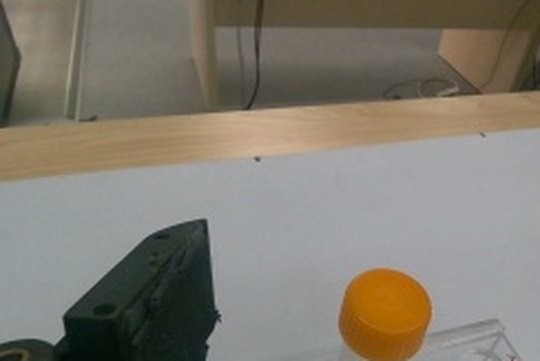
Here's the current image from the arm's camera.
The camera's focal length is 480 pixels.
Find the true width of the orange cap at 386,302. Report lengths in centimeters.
1.9 cm
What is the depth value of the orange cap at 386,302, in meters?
0.111 m
